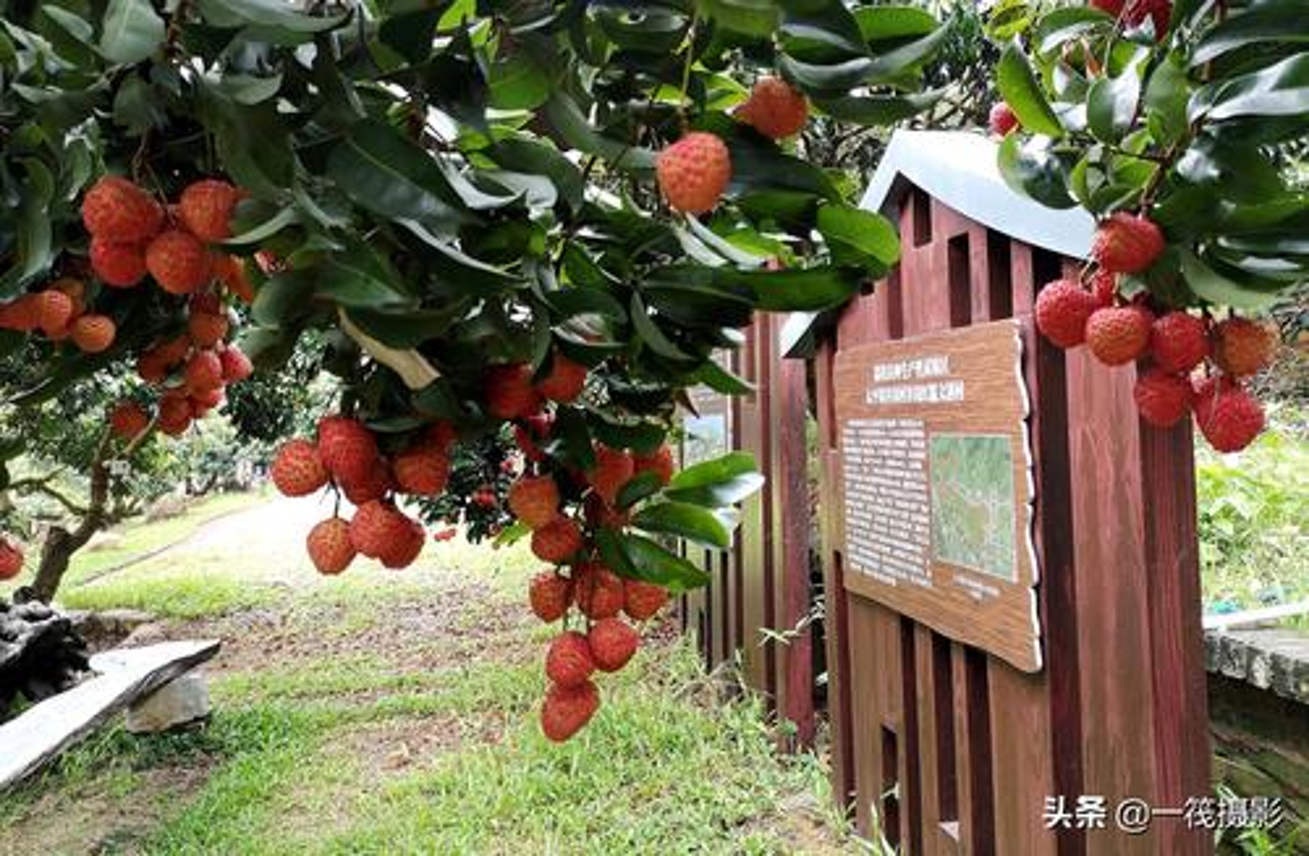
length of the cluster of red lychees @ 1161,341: 13.1 centimeters
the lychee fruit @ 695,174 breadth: 3.6 centimeters
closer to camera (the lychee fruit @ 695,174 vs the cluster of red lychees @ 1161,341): the lychee fruit
